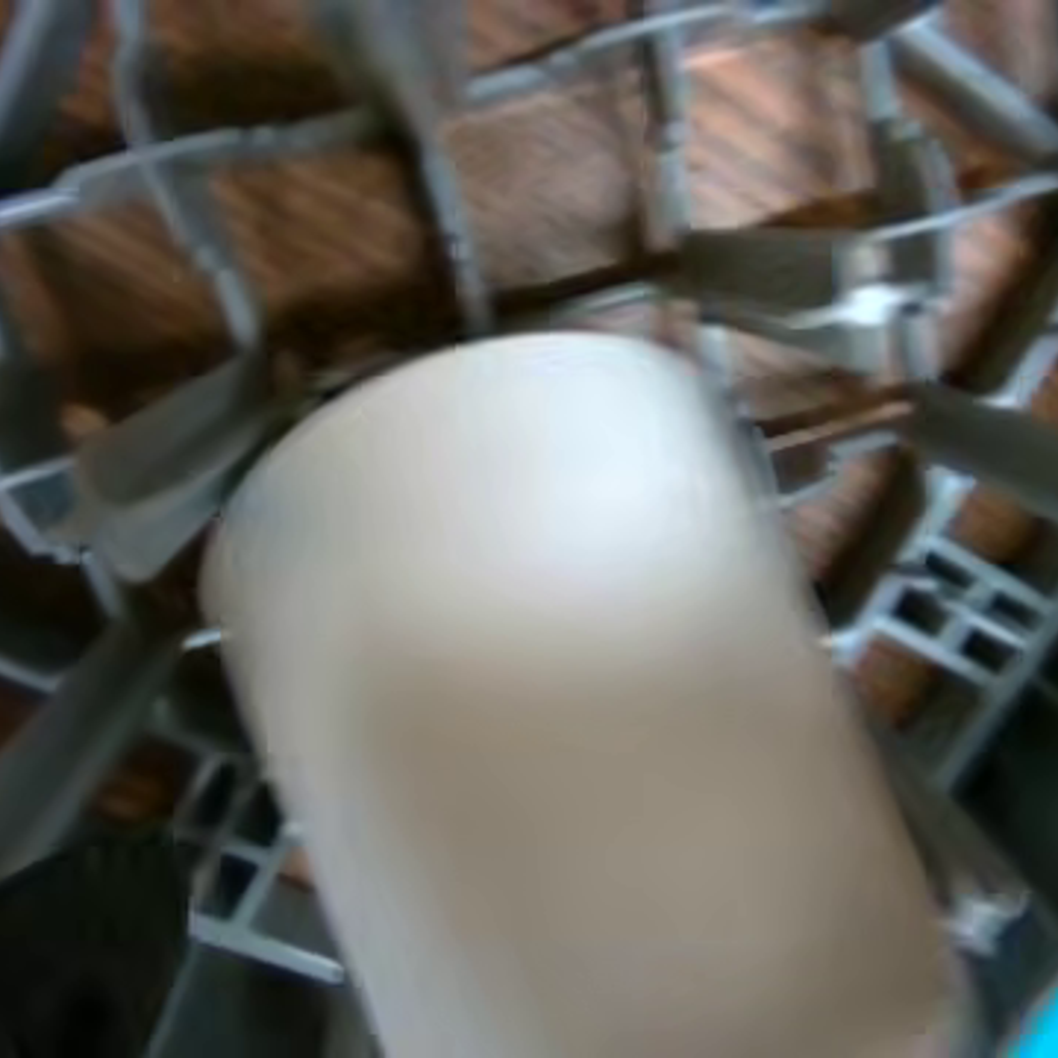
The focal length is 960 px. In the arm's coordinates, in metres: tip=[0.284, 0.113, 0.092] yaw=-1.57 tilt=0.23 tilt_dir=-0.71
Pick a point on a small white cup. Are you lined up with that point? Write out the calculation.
Small white cup: pixel (556, 706)
Where the gripper would land: (637, 870)
Offset right in the picture ≈ -0.008 m
Offset up in the picture ≈ 0.017 m
Picture right, in the arm's axes = (cos(yaw), sin(yaw)) = (cos(-1.57), sin(-1.57)) = (0.001, -1.000)
Picture up, in the arm's axes = (-sin(yaw), cos(yaw)) = (1.000, 0.001)
Move = offset right × picture right + offset up × picture up = -0.008 × (0.001, -1.000) + 0.017 × (1.000, 0.001) = (0.017, 0.008) m
New position = tip + move = (0.284, 0.113) + (0.017, 0.008) = (0.301, 0.121) m
Distance to move = √(0.017² + 0.008²) = 0.019 m
Lined up (within 0.02 m)? 0.019 < 0.02, so yes
